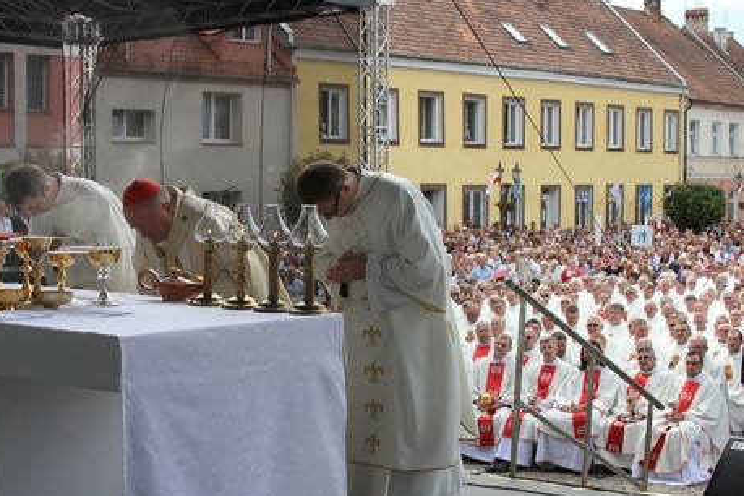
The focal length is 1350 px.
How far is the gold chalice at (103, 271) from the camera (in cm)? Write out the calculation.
Edge pixels: (105, 247), (99, 305)
Physical span ≈ 20.9 cm
Span in the image = √((105 - 99)² + (305 - 247)²) = 58 px
Depth = focal length × physical span / span in the image = 1350 × 20.9 / 58 = 486.5 cm
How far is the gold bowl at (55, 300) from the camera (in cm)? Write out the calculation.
Edge pixels: (33, 298), (72, 299)
Physical span ≈ 13.9 cm
Span in the image = √((72 - 33)² + (299 - 298)²) = 39 px
Depth = focal length × physical span / span in the image = 1350 × 13.9 / 39 = 481.2 cm
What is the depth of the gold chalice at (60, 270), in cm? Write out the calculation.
Edge pixels: (61, 250), (61, 291)
Physical span ≈ 14.2 cm
Span in the image = 291 - 250 = 41 px
Depth = focal length × physical span / span in the image = 1350 × 14.2 / 41 = 467.6 cm
